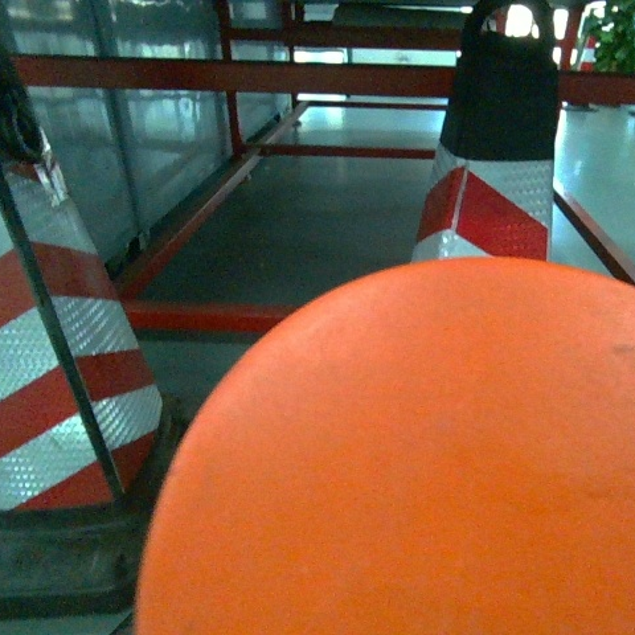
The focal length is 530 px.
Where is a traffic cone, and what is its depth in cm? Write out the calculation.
Location: (488, 201)
Edges: (443, 128), (555, 134)
Apparent size = √((555 - 443)² + (134 - 128)²) = 112 px
True size ≈ 11.7 cm
Distance = focal length · true size / apparent size = 530 · 11.7 / 112 = 55.4 cm
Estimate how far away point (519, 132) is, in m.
0.53
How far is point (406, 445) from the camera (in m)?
0.07
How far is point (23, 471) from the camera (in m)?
0.62
